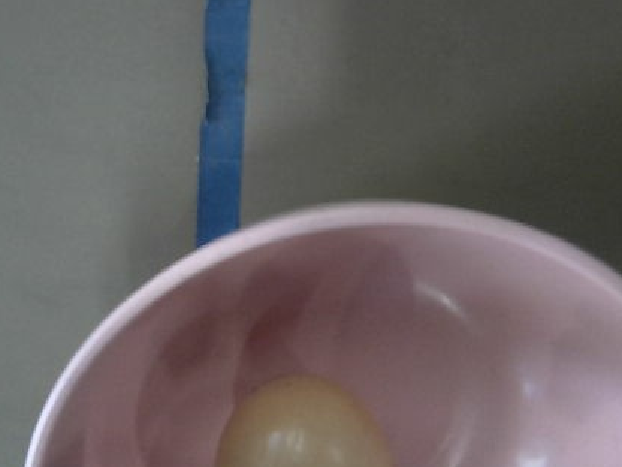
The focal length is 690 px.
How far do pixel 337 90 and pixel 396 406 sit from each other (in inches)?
3.25

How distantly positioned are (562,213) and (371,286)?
2.07 inches

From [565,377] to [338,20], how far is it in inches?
3.77

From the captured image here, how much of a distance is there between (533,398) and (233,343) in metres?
0.074

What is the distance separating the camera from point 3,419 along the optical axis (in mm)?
184

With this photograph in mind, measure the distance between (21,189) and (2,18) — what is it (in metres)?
0.039

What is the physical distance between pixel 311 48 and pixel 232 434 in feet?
0.303

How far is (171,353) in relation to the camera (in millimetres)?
163

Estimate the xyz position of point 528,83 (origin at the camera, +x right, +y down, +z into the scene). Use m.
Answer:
(0.051, -0.035, 0.165)

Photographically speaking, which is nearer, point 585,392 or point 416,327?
point 585,392

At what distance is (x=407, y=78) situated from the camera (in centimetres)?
16.3

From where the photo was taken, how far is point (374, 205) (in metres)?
0.113

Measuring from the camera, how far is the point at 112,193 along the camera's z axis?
6.56 inches

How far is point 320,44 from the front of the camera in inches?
6.31

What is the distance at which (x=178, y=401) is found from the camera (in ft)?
0.558

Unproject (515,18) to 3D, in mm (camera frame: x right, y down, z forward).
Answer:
(47, -49, 161)

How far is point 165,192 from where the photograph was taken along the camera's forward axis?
0.547 feet

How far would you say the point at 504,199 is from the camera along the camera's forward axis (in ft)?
0.566

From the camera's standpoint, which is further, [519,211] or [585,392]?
[519,211]

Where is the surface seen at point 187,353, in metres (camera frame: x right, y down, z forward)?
(-0.030, 0.029, 0.166)
